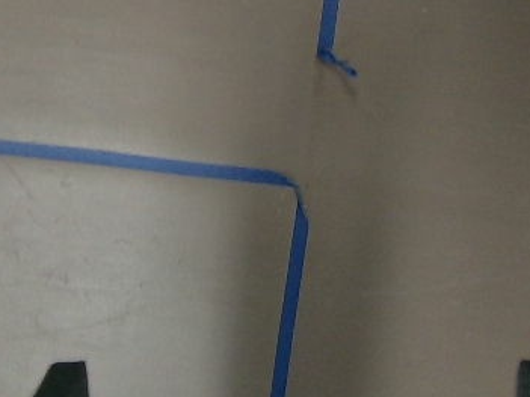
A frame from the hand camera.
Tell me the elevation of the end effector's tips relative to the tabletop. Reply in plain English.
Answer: The tips are 308 millimetres up.
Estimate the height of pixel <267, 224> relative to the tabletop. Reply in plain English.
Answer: It's 0 millimetres up.
